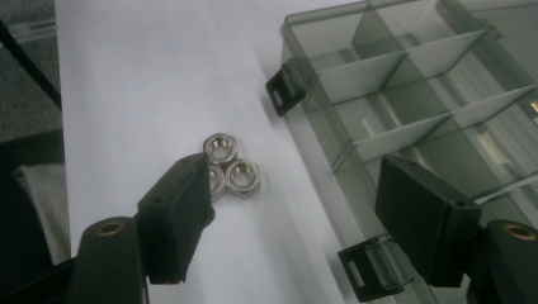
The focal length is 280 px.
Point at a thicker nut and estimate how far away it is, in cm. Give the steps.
Position in the image: (244, 184)
Edge pixels: (242, 160), (242, 198)
Apparent size = 198 - 160 = 38 px
Real size: about 2.3 cm
Distance from the camera = focal length * real size / apparent size = 280 * 2.3 / 38 = 16.9 cm
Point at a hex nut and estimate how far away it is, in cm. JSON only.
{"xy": [217, 181], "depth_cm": 16.5}
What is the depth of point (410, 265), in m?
0.12
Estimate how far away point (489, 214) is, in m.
0.15
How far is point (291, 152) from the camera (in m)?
0.18
